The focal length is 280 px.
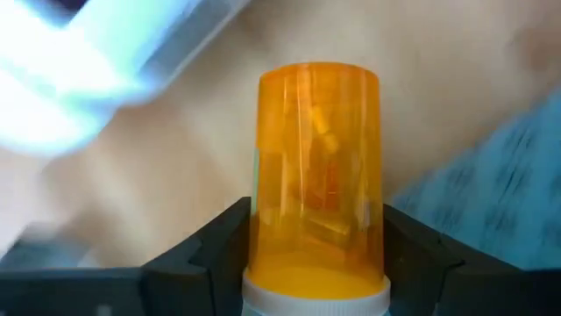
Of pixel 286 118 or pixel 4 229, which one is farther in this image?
pixel 4 229

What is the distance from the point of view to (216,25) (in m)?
0.135

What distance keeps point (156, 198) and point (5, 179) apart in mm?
84

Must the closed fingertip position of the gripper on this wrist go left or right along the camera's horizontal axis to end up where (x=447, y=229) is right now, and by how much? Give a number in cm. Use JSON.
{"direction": "right", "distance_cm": 5.8}

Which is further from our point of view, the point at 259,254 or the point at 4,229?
the point at 4,229

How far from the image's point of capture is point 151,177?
0.474 feet

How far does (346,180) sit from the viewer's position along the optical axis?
75mm

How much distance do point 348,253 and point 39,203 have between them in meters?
0.166

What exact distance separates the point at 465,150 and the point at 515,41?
0.172ft

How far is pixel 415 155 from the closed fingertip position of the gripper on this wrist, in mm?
61

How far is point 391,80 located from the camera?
5.15 inches

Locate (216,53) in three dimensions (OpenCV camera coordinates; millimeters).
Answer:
(-32, -51, 136)

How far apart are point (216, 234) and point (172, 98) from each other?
0.090 metres

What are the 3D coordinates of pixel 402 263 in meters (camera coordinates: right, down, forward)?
(0.033, 0.028, 0.078)

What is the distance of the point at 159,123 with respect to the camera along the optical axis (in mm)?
141

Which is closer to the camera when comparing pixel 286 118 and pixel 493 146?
pixel 286 118

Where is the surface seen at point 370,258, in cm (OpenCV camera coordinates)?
(2.4, 2.6, 7.7)

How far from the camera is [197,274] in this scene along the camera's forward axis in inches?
2.21

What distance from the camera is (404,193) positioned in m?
0.128

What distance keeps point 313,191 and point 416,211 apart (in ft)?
0.224

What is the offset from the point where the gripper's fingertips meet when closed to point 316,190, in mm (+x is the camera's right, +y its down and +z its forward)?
(-1, -11, -35)

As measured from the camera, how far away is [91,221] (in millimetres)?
149

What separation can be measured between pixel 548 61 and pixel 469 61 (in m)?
0.033

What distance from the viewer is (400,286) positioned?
3.16 inches

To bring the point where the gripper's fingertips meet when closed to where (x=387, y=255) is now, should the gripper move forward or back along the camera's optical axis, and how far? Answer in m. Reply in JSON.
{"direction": "back", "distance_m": 0.023}
